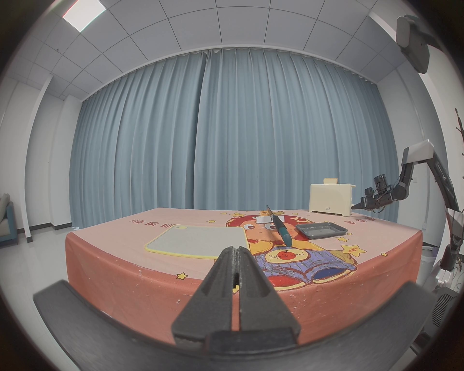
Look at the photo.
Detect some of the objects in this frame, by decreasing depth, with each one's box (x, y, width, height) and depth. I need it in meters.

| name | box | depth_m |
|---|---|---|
| cream toaster | [309, 178, 46, 38] | 0.533 |
| black plastic tray | [296, 222, 52, 17] | 0.352 |
| knife with green handle | [267, 205, 25, 42] | 0.284 |

